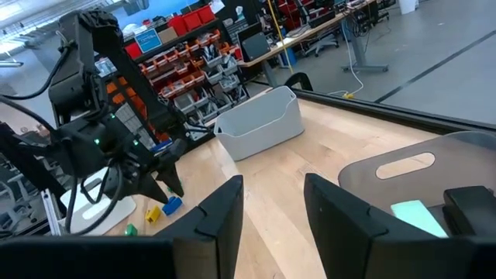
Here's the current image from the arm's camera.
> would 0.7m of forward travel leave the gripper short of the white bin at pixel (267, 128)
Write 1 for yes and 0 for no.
0
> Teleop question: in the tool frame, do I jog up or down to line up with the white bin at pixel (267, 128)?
down
